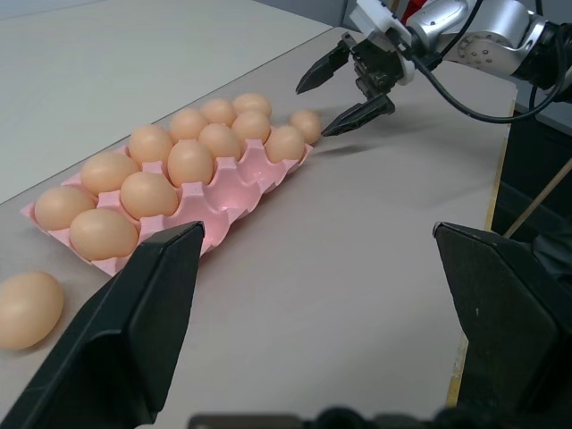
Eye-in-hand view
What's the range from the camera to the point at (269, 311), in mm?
Looks like 252 millimetres.
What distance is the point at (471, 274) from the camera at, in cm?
The point at (471, 274) sits about 8.5 centimetres away.
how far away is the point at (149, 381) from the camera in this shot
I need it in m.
I'd say 0.067 metres.
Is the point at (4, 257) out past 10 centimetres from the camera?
yes
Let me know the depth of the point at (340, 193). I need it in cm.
It's roughly 35.2 centimetres from the lens.
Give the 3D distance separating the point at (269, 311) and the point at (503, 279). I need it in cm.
19.7 centimetres
